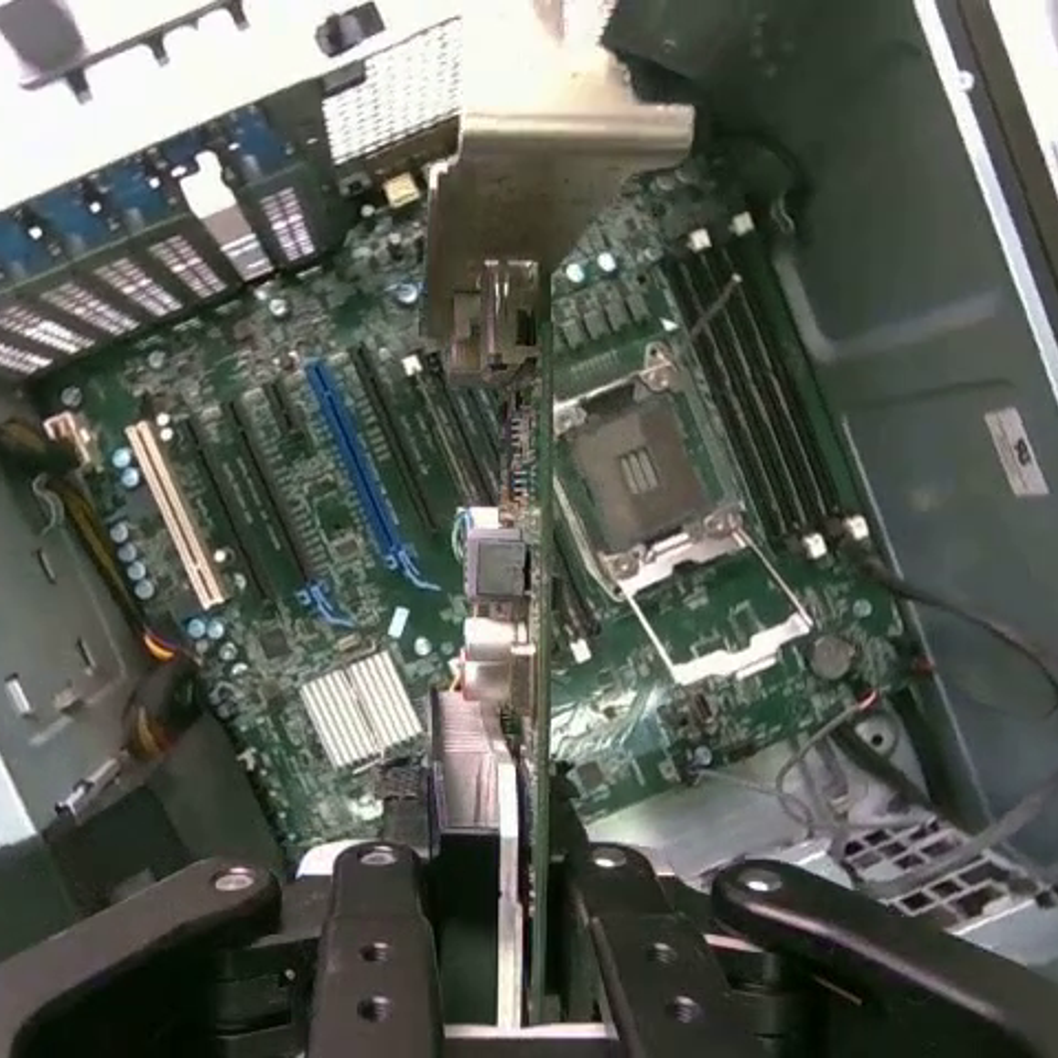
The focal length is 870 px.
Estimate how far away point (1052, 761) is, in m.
0.335
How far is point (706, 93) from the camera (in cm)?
38.1
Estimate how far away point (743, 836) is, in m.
0.414
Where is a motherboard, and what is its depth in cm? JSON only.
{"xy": [292, 474], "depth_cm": 39.1}
